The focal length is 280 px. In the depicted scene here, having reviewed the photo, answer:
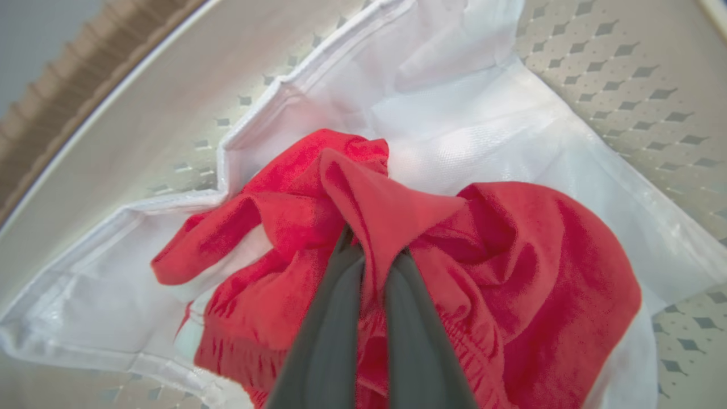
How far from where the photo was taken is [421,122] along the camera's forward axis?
0.552 ft

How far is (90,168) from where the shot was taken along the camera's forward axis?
0.284 feet

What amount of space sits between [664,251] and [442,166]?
0.119 meters

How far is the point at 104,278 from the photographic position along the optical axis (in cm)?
10.5

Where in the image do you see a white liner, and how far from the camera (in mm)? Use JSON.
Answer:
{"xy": [454, 114], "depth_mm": 166}

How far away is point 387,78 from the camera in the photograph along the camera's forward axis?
158 mm

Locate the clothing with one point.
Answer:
[512,272]

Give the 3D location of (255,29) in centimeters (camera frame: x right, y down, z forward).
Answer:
(-3.8, -5.8, 9.6)

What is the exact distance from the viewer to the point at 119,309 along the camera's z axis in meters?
0.113

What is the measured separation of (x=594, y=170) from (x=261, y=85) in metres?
0.176

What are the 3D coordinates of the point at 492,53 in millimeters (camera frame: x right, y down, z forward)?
(73, -80, 155)

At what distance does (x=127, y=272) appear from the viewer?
0.112 metres

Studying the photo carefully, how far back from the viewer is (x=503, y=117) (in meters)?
0.161

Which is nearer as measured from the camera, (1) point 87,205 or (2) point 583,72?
(1) point 87,205

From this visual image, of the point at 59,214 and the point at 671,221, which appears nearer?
the point at 59,214

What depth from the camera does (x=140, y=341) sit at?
0.125 meters

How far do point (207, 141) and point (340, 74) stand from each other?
0.233ft

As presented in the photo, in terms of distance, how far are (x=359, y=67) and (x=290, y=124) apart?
0.047 meters

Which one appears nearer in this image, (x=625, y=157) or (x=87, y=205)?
(x=87, y=205)
